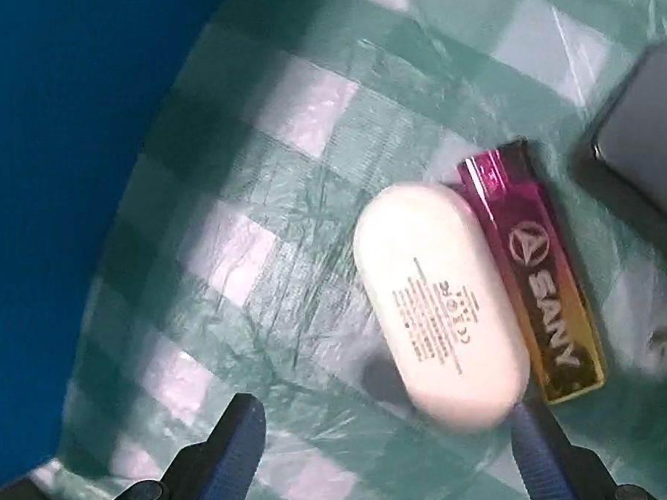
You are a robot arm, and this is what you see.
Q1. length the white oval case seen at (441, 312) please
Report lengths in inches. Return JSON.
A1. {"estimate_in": 2.8}

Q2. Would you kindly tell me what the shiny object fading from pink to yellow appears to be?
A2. A cigarette lighter

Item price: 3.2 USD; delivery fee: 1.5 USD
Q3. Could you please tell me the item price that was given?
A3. 3.2 USD

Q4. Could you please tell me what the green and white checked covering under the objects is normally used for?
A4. Covering and protecting a table

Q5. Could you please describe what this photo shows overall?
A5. Several small items rest on a checked cloth, seen from above, with a plain blue area along the left side and a dark object at the right edge. The tips of a dark gripper reach in from the bottom of the view.

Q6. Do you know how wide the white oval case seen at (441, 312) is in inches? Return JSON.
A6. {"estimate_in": 1.4}

